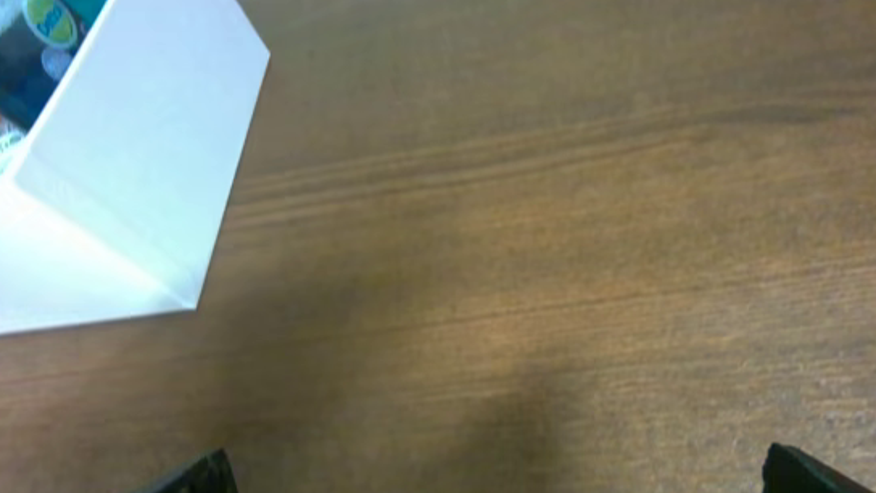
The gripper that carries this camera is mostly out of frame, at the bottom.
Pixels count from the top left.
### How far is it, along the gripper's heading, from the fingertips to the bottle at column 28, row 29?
Estimated 17.7 cm.

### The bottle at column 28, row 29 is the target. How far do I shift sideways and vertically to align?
Slide 20.0 cm to the left and 7.9 cm up.

